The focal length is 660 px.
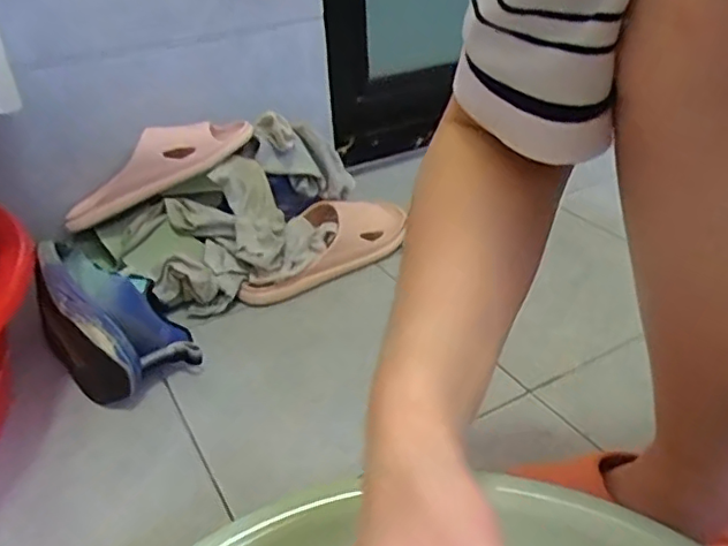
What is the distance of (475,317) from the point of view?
310mm

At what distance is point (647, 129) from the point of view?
0.940 ft

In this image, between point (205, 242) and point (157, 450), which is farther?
point (205, 242)

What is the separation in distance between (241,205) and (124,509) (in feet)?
1.276

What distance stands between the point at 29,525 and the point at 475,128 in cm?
47.6

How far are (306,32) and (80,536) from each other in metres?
0.734

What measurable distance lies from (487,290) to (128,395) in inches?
17.95

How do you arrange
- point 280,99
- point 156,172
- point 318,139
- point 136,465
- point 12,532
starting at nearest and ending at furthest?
point 12,532 → point 136,465 → point 156,172 → point 318,139 → point 280,99

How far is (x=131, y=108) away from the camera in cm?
90.6

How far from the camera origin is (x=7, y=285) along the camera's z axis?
0.540 meters

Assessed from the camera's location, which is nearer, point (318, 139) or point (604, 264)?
point (604, 264)

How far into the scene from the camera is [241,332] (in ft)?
2.509

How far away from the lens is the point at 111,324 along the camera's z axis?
2.130 ft

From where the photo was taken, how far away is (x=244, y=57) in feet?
3.167

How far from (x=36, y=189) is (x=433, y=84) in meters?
0.760

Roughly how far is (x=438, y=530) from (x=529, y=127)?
19.4 centimetres

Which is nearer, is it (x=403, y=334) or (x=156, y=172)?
(x=403, y=334)

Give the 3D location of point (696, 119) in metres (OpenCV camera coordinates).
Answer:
(0.135, -0.062, 0.266)

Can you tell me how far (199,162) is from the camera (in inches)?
32.17

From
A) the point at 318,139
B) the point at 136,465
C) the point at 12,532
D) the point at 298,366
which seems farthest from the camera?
the point at 318,139

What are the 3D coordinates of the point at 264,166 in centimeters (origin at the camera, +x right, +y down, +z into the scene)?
(-12.8, -13.6, 84.4)

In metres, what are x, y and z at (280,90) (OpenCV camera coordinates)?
(-0.126, -0.276, 0.997)

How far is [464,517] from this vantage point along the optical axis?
0.226 m
